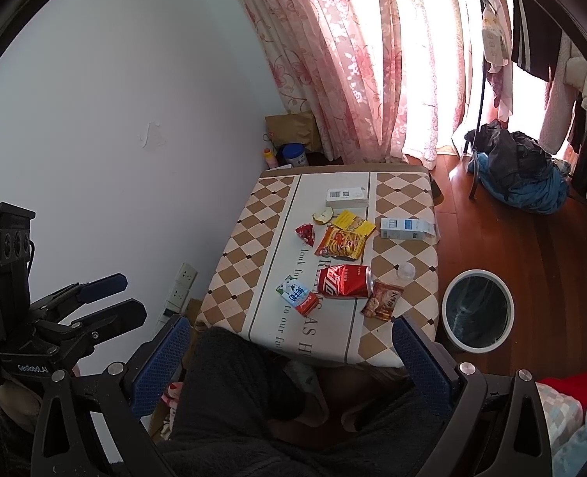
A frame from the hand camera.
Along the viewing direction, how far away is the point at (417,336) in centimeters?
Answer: 8.6
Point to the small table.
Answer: (254,232)
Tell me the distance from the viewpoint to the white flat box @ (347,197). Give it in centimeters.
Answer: 62.2
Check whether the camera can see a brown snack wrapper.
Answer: Yes.
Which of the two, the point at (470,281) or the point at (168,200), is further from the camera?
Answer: point at (168,200)
